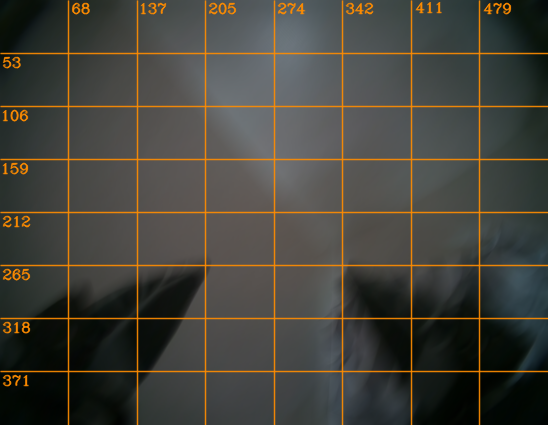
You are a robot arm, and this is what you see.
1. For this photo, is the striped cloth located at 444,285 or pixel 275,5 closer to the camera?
The striped cloth located at 444,285
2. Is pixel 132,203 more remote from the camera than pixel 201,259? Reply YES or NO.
NO
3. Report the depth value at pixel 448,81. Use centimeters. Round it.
~32 cm
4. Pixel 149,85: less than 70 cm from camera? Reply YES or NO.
YES
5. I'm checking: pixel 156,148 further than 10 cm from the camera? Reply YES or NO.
YES
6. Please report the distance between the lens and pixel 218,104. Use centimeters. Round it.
~42 cm
